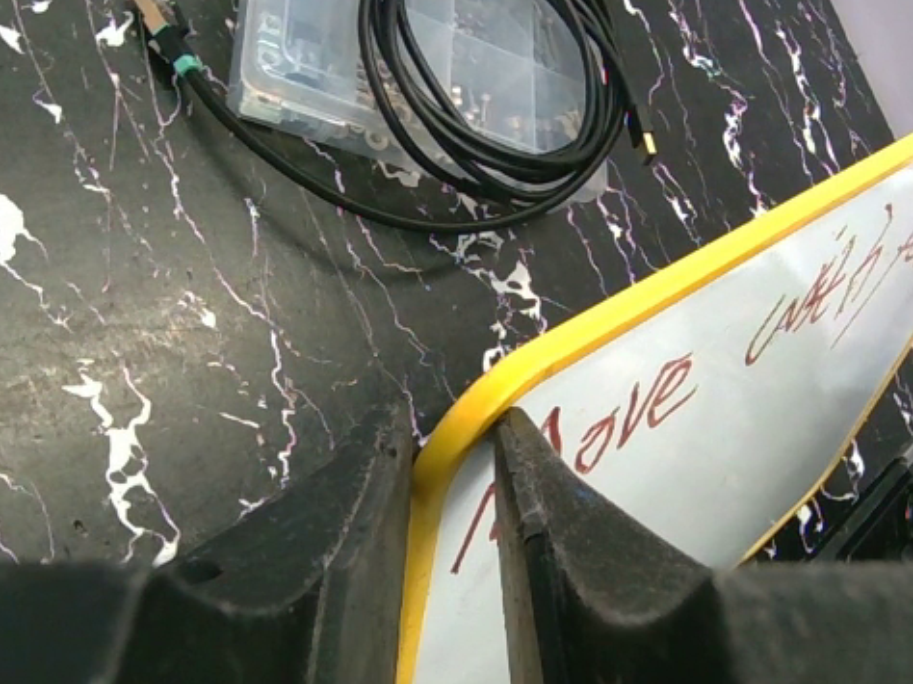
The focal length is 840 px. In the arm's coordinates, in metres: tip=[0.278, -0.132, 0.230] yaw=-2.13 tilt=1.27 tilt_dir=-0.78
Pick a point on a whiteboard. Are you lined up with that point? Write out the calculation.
Whiteboard: pixel (702, 388)
Going straight down, the gripper lands at: (449, 413)
Gap right in the picture ≈ 0.088 m
Gap up in the picture ≈ 0.020 m
Picture right, in the arm's axes = (cos(yaw), sin(yaw)) = (cos(-2.13), sin(-2.13)) = (-0.531, -0.848)
Picture up, in the arm's axes = (-sin(yaw), cos(yaw)) = (0.848, -0.531)
Move = gap right × picture right + gap up × picture up = 0.088 × (-0.531, -0.848) + 0.020 × (0.848, -0.531) = (-0.030, -0.085) m
Target = tip + move = (0.278, -0.132) + (-0.030, -0.085) = (0.248, -0.217) m
Length of the move = √((-0.030)² + (-0.085)²) = 0.090 m
Lined up (within 0.02 m)? 0.090 ≥ 0.02, so no
